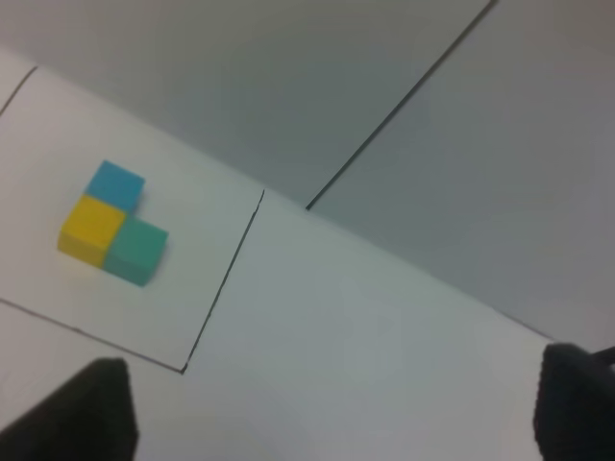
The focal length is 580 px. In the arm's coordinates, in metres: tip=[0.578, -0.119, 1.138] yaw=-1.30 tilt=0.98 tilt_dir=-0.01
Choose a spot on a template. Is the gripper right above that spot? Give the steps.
Template: pixel (107, 226)
Spot straight below the gripper: below the picture
Error right in the picture ≈ -0.041 m
Error up in the picture ≈ 0.221 m
Picture right, in the arm's axes = (cos(yaw), sin(yaw)) = (cos(-1.30), sin(-1.30)) = (0.267, -0.964)
Picture up, in the arm's axes = (-sin(yaw), cos(yaw)) = (0.964, 0.267)
Move = error right × picture right + error up × picture up = -0.041 × (0.267, -0.964) + 0.221 × (0.964, 0.267) = (0.202, 0.099) m
New position = tip + move = (0.578, -0.119) + (0.202, 0.099) = (0.780, -0.020) m
Length of the move = √(0.202² + 0.099²) = 0.225 m
Lined up (within 0.02 m)? 0.225 ≥ 0.02, so no
